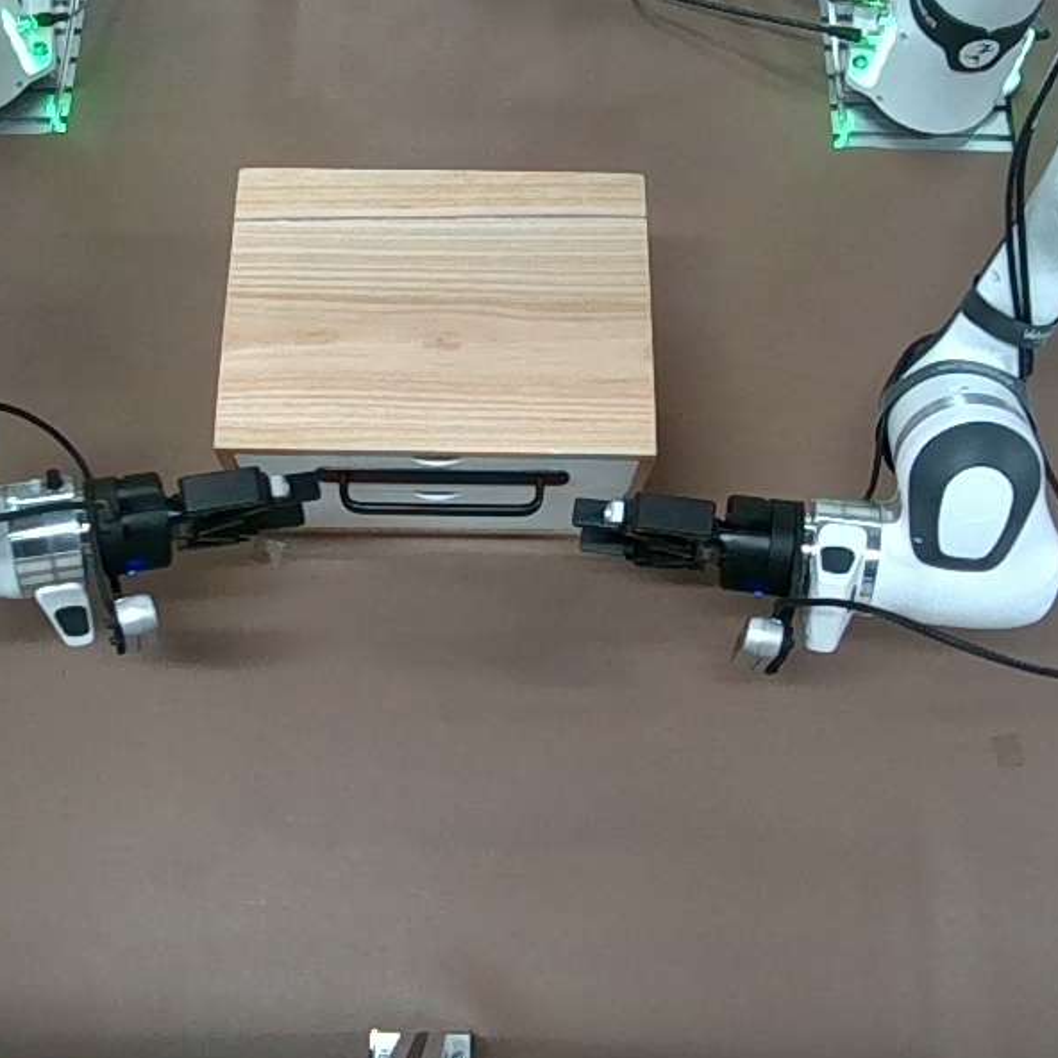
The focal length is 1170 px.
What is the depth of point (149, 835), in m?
1.028
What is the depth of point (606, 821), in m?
1.032
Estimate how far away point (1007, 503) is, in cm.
78.2
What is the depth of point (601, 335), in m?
0.942
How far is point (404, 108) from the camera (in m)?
1.264
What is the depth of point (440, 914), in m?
1.005
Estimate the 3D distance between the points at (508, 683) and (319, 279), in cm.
39.9
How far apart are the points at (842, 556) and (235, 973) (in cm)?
60.5
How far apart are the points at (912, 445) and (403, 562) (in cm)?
47.7
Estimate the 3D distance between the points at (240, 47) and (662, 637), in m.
0.800
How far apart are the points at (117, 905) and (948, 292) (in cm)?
99.8
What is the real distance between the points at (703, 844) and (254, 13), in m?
1.005
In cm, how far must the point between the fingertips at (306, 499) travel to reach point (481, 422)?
15.2
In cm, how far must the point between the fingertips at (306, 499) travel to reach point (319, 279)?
18.4
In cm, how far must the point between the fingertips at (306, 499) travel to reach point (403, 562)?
20.1
